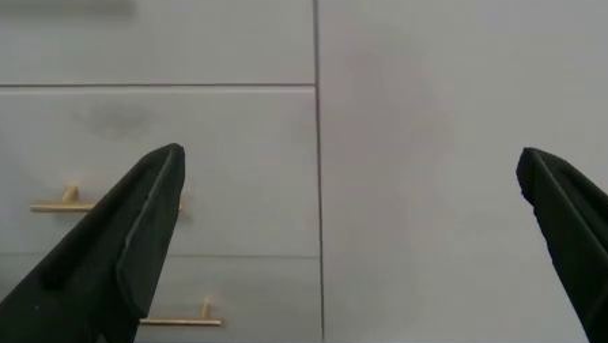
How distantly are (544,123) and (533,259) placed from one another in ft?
0.676

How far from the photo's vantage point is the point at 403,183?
413mm

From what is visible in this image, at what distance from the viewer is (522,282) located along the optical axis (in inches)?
20.73

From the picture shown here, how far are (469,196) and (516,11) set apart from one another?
7.41 inches

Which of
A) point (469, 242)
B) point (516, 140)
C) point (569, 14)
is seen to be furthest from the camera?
point (469, 242)

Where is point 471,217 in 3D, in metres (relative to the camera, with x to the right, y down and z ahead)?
(0.170, 0.047, 0.443)

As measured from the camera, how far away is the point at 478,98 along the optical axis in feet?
1.123

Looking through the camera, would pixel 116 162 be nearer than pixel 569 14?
No

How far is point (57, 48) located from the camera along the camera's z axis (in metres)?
0.334

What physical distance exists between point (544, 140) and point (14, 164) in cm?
47.9

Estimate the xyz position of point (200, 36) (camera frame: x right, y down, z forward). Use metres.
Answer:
(-0.074, -0.097, 0.320)

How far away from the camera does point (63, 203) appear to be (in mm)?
432

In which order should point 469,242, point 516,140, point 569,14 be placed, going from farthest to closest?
point 469,242
point 516,140
point 569,14

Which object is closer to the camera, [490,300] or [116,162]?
[116,162]

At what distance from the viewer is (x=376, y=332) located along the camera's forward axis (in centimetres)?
62.1

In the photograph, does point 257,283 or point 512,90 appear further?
point 257,283

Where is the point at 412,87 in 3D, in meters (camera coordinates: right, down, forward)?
(0.084, -0.064, 0.339)

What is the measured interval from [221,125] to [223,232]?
14.3 cm

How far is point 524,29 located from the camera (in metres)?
0.298

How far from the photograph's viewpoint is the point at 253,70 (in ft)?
1.106

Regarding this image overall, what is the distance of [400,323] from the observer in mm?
601

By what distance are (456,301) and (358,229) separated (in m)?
0.198

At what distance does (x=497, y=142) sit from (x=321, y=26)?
183mm
